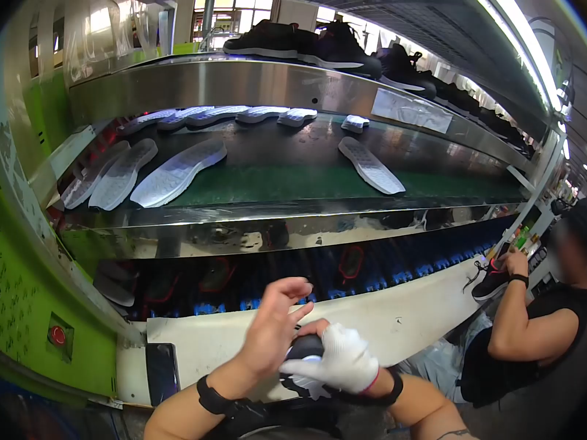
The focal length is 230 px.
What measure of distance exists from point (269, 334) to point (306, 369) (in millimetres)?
89

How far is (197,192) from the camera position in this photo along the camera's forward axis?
401 millimetres

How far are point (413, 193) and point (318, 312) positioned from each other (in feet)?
1.382

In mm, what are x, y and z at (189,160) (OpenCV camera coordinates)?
(-238, -137, 467)

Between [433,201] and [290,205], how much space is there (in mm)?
397

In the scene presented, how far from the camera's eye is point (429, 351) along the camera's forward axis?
0.653 meters

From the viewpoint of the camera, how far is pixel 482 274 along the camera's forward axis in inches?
26.08

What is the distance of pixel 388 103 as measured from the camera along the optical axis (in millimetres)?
382

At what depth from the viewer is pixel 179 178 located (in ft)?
1.377

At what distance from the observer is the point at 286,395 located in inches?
15.70

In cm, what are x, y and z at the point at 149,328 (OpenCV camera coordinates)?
(-37.6, 28.6, 45.2)

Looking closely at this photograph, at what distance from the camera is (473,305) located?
0.674m

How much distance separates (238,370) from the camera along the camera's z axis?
22.3cm

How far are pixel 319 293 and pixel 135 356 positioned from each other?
583mm

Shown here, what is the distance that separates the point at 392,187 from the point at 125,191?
23.77 inches

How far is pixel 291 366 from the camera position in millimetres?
257

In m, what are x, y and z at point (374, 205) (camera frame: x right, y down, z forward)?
(0.168, -0.030, 0.446)
